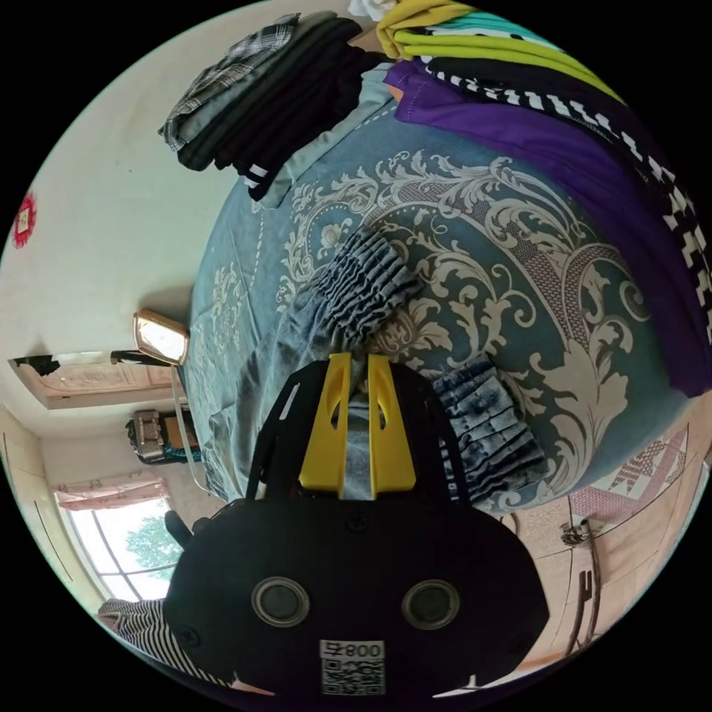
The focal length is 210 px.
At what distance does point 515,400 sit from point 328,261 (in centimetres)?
25.2

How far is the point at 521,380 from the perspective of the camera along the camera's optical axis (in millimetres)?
126

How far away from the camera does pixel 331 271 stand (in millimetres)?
225

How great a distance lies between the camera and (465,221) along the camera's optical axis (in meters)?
0.144

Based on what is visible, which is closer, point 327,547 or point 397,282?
point 327,547

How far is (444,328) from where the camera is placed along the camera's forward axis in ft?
0.538

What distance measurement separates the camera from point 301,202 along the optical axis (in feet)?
0.927

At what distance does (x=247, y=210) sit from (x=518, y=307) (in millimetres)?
649

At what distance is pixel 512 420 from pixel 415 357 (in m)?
0.096

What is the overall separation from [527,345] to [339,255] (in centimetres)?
20.5

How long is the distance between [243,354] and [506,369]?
1.594ft

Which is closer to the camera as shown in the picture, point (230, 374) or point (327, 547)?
point (327, 547)

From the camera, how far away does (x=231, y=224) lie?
50.6 centimetres

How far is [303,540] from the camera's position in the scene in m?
0.039

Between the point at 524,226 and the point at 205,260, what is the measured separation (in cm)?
105.0

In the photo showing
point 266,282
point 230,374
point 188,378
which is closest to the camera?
point 266,282

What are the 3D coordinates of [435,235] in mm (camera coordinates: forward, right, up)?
(162, 69, 115)

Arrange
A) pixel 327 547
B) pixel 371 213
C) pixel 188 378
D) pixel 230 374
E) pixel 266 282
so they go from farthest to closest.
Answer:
pixel 188 378
pixel 230 374
pixel 266 282
pixel 371 213
pixel 327 547

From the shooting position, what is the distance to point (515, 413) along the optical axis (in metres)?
0.124

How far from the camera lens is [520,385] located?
0.416 feet

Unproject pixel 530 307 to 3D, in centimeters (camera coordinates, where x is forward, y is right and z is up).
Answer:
(11.9, 12.5, 4.0)

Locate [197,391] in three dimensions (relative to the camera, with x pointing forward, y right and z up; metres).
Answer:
(0.897, -0.855, -0.157)

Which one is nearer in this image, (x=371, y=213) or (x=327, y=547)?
(x=327, y=547)
